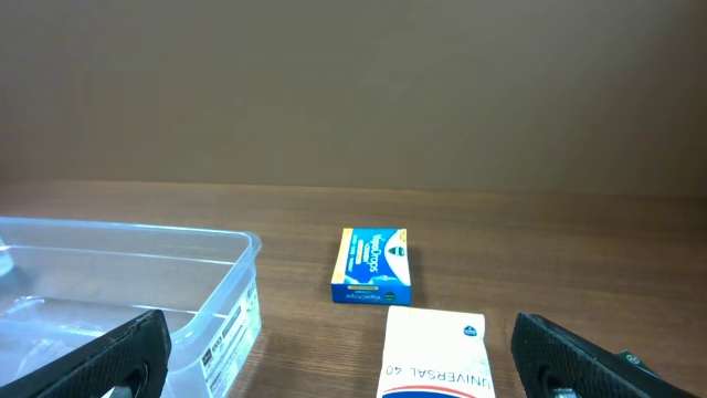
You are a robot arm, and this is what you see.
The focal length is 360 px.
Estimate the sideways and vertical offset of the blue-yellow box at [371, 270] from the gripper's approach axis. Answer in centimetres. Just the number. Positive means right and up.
2.2, -16.2
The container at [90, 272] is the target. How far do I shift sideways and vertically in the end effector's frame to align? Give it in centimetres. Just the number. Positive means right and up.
-27.9, -15.9
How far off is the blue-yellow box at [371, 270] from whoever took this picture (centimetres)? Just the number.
39.0
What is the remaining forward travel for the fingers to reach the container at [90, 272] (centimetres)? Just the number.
23.8
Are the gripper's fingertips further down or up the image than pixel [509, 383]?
up
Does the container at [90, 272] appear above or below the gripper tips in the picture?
above
